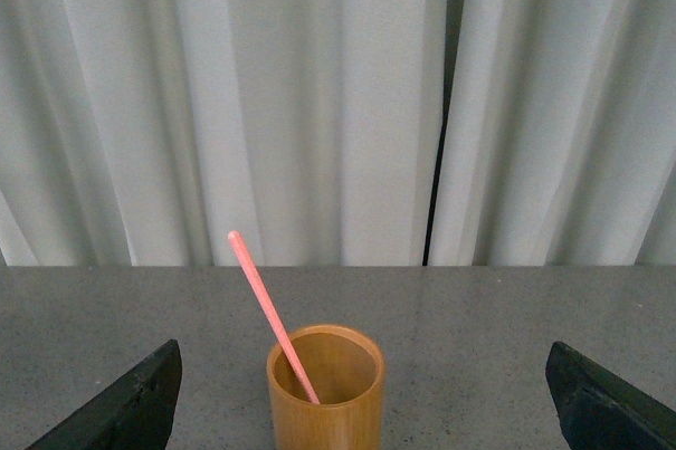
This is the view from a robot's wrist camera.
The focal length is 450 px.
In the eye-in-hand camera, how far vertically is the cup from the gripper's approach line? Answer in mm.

182 millimeters down.

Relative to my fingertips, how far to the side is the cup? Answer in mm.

3 millimeters to the left.

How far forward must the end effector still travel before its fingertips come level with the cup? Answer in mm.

~114 millimeters.

